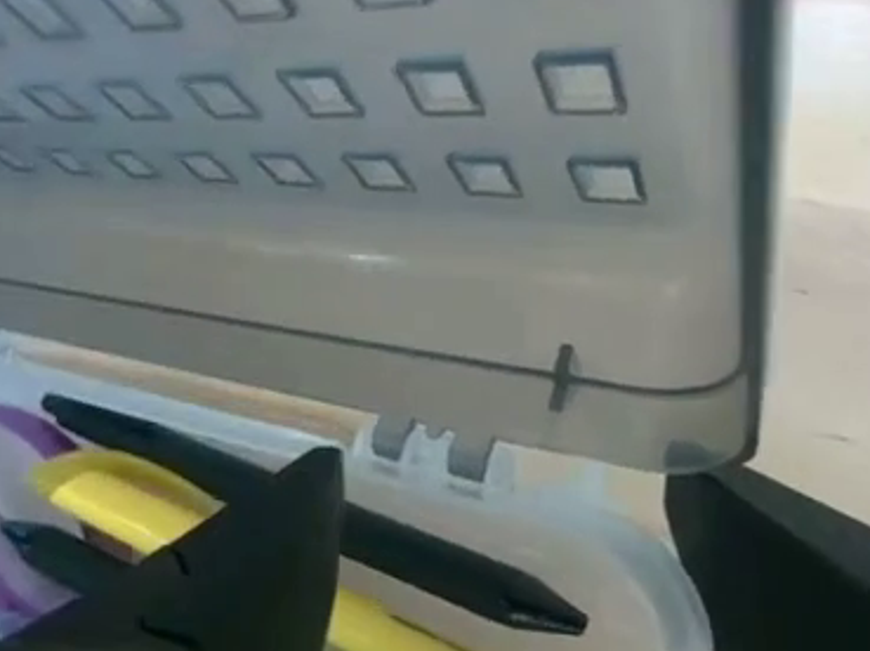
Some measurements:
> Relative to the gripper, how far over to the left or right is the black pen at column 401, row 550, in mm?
21 to the left
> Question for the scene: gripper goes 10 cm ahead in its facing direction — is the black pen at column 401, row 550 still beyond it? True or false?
False.
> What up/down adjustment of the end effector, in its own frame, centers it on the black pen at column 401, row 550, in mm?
39 down
